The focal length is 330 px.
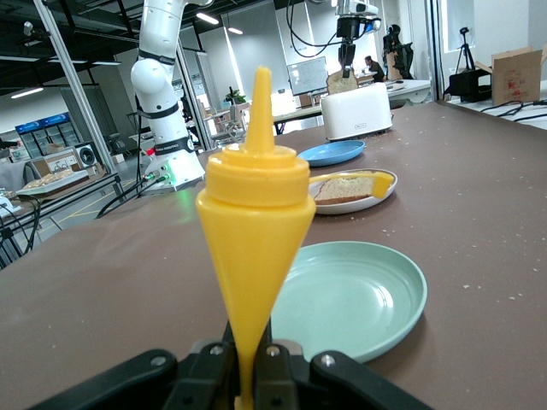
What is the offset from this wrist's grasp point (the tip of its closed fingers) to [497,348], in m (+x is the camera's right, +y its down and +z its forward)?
(0.185, 0.052, 0.094)

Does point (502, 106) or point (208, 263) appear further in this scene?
point (502, 106)

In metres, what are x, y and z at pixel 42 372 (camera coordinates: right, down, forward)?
(-0.258, 0.184, 0.362)

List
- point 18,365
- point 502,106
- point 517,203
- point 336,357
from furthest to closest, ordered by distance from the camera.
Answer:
point 502,106 → point 517,203 → point 18,365 → point 336,357

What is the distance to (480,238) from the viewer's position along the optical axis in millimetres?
406

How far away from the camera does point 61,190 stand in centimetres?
175.8

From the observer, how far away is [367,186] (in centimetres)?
60.8

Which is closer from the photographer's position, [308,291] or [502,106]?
[308,291]

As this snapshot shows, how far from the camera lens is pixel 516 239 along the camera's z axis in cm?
38.6

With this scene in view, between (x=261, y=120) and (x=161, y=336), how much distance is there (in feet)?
1.12

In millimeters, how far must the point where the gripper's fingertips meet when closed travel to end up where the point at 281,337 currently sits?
170

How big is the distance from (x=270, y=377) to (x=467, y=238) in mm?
396

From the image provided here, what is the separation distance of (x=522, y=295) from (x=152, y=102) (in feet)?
3.35

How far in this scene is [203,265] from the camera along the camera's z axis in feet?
1.70

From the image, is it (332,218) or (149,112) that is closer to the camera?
(332,218)

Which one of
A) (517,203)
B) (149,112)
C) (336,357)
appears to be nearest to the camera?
(336,357)

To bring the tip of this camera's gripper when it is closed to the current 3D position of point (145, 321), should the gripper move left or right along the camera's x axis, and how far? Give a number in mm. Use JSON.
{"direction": "left", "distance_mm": 151}

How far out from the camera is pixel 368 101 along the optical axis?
43.37 inches

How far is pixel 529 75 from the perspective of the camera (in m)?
1.07

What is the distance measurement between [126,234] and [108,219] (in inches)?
8.40

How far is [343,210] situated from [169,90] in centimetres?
75.1

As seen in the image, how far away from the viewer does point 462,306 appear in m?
0.31

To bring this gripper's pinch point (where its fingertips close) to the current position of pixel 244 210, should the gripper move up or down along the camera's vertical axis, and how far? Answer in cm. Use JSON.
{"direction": "up", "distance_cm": 5.8}

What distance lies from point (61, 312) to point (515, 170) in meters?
0.78

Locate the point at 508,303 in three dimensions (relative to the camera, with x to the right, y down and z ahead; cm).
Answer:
(21.3, 8.9, 29.8)

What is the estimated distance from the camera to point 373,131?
3.756 ft

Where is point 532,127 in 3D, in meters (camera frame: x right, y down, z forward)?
(0.625, -0.192, 0.795)
